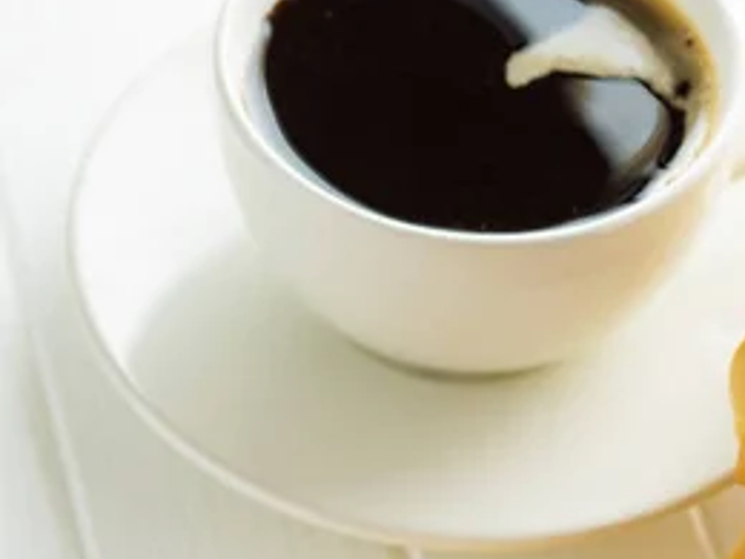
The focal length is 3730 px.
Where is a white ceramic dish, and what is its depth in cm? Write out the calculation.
Pixel: (373, 408)
Edge pixels: (75, 282), (729, 431)
Span in the image = √((729 - 75)² + (431 - 282)²) = 671 px
True span ≈ 13.3 cm
Distance = focal length × true span / span in the image = 3730 × 13.3 / 671 = 73.9 cm
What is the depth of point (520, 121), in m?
0.722
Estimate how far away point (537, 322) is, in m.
0.722
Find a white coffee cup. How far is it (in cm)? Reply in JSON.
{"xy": [520, 268], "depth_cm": 70.5}
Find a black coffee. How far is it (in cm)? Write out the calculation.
Pixel: (451, 90)
Edge pixels: (262, 67), (697, 96)
Span in the image = √((697 - 262)² + (96 - 67)²) = 436 px
True span ≈ 8.5 cm
Distance = focal length × true span / span in the image = 3730 × 8.5 / 436 = 72.7 cm
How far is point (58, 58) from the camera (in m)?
0.826
